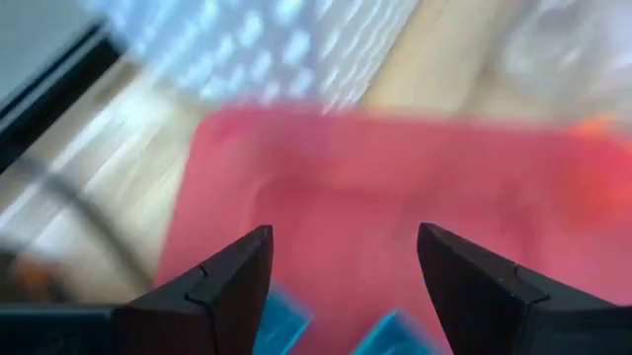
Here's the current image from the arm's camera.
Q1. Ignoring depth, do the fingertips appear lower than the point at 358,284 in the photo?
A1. no

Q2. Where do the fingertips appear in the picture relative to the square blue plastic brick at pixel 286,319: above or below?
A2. above

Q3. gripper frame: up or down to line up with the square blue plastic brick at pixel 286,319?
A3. down

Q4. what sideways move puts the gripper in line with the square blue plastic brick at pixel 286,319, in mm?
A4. 25 millimetres to the left

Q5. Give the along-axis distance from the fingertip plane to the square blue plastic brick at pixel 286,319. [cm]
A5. 2 centimetres

